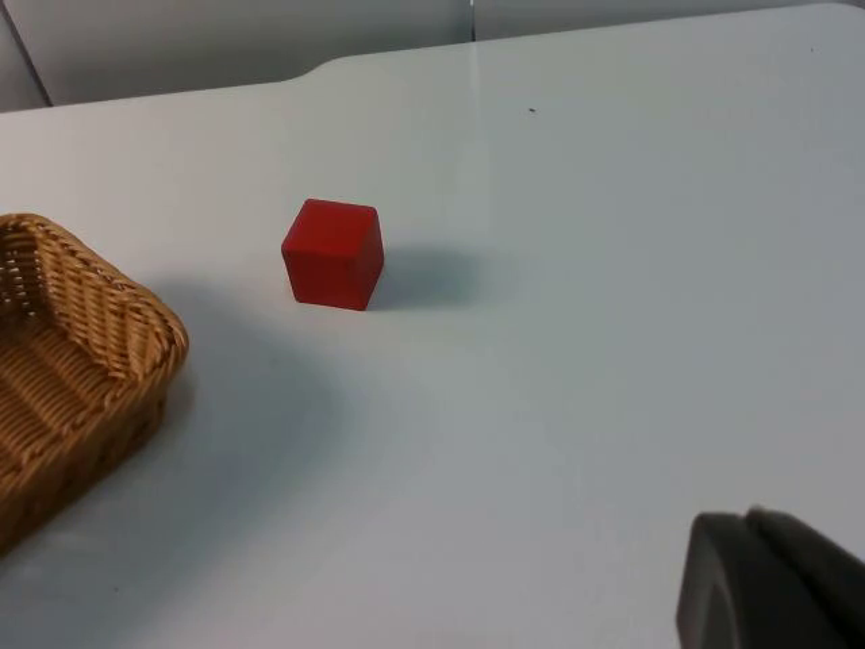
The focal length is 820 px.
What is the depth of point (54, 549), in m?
0.438
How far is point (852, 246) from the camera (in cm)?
54.6
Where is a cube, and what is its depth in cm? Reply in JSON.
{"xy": [334, 253], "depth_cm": 49.9}
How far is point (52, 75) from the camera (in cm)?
77.0
